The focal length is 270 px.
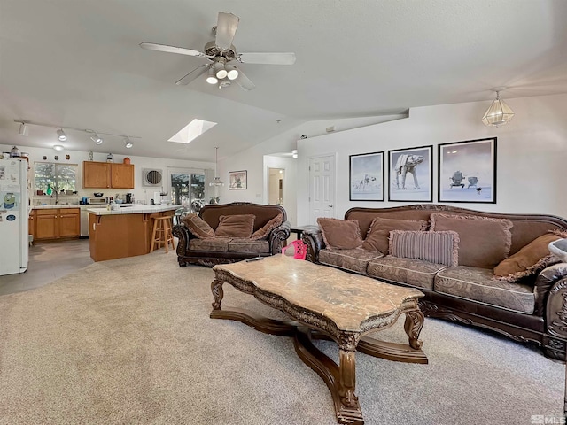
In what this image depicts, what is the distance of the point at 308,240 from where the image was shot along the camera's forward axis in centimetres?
371

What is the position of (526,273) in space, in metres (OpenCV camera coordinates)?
(1.91, 0.48, 2.16)

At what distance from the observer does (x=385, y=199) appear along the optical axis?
5.26 m

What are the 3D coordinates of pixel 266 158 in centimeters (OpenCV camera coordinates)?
(-51, -162, 813)

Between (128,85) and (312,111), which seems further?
(312,111)

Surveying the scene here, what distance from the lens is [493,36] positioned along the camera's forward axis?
2.52 m

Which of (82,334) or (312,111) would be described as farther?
(312,111)

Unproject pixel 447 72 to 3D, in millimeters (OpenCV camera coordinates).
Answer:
(1970, -1684, 3287)

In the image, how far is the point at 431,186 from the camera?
467 centimetres

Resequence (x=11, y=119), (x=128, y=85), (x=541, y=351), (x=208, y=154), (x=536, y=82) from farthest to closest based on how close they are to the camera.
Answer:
(x=208, y=154) > (x=11, y=119) > (x=128, y=85) > (x=536, y=82) > (x=541, y=351)

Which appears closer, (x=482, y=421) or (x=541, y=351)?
(x=482, y=421)

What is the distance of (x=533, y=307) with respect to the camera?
201 centimetres

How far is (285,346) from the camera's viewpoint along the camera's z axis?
211cm

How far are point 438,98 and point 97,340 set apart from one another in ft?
16.9

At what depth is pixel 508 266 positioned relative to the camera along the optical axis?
2.34 m

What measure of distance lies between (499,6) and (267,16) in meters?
1.90

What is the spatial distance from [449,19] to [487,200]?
2823mm

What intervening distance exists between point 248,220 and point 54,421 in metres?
3.59

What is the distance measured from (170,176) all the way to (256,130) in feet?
11.9

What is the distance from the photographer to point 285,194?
922 centimetres

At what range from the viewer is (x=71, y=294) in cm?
318

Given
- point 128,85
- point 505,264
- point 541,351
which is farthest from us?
point 128,85

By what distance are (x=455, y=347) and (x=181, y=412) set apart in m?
1.97
